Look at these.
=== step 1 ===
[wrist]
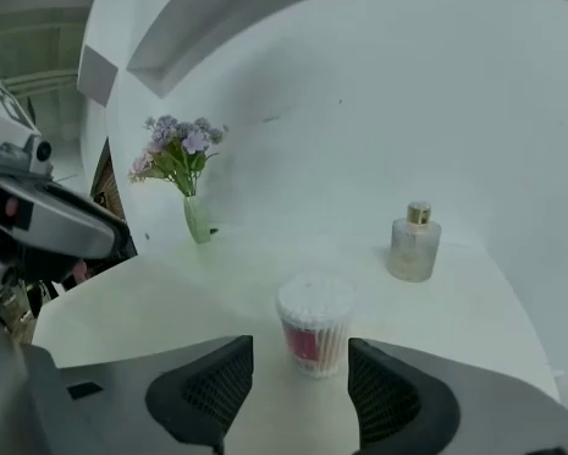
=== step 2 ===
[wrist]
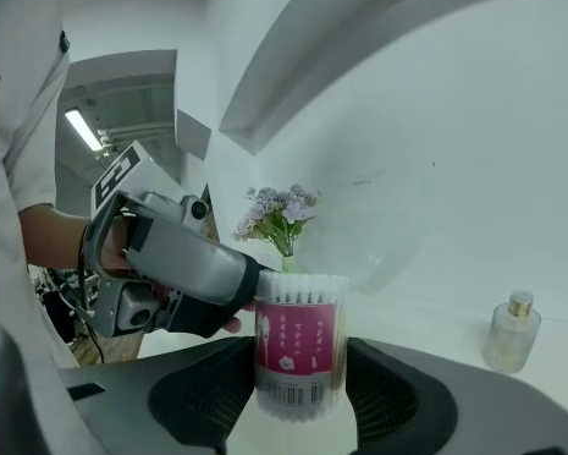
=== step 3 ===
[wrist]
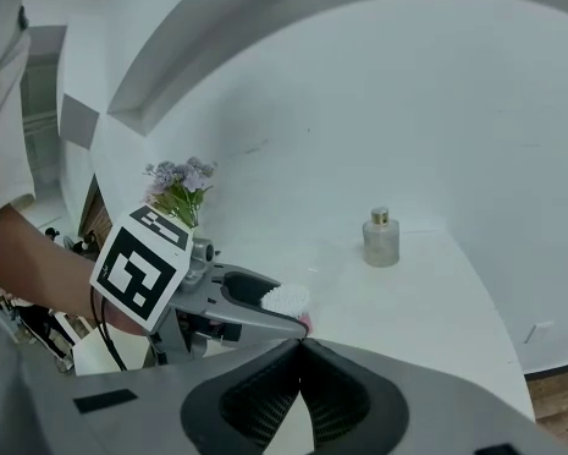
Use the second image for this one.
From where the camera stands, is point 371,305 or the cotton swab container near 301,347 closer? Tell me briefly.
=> Should be the cotton swab container near 301,347.
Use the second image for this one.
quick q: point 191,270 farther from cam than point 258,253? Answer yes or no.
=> no
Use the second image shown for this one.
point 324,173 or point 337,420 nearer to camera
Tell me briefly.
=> Point 337,420 is in front.
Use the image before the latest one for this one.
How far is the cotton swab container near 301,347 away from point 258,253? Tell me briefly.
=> approx 860 mm
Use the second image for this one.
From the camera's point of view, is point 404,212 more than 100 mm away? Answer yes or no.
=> yes
